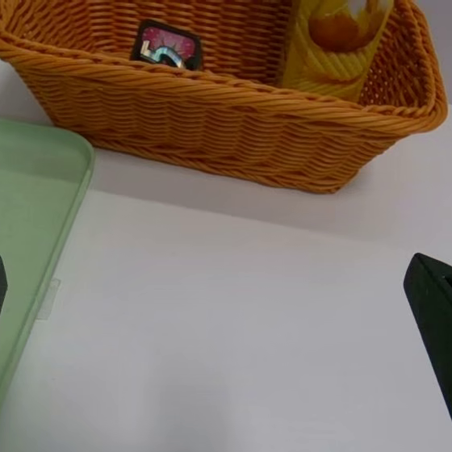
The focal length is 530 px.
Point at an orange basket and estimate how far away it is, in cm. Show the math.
Pixel: (209, 119)
Edge pixels: (35, 96), (445, 96)
Size in the image = 445 - 35 = 410 px
True size: about 26.3 cm
Distance from the camera = focal length * true size / size in the image = 530 * 26.3 / 410 = 34.0 cm
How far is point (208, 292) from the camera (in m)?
0.320
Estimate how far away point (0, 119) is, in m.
0.387
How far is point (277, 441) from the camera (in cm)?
26.5
